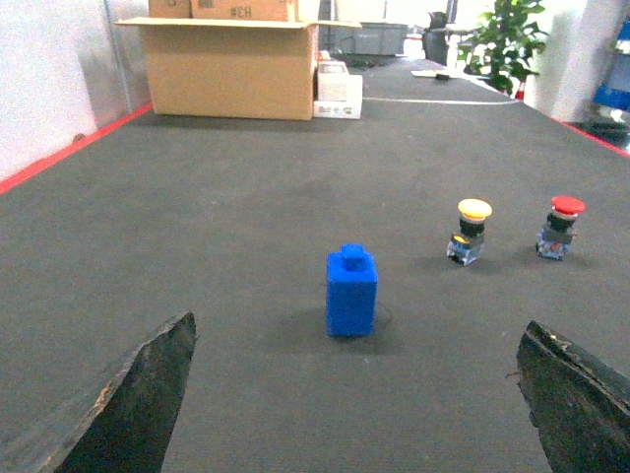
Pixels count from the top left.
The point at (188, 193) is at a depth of 28 inches.
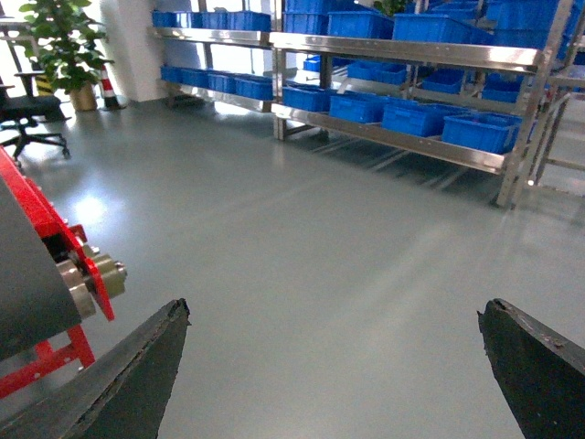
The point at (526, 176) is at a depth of 86 inches.
